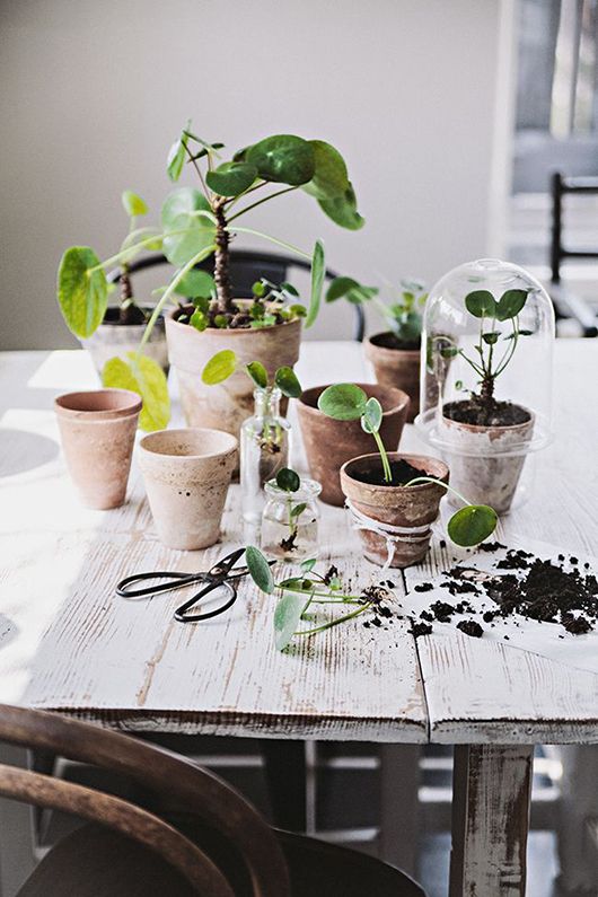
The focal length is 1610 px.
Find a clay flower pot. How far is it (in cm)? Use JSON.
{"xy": [236, 386], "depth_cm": 166.2}
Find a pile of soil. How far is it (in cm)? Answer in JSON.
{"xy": [520, 594], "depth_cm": 139.6}
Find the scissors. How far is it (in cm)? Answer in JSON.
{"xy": [181, 580], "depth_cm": 142.7}
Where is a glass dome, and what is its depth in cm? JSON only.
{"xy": [487, 376], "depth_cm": 160.9}
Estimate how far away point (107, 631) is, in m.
1.346
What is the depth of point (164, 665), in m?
1.297
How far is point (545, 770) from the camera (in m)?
2.236
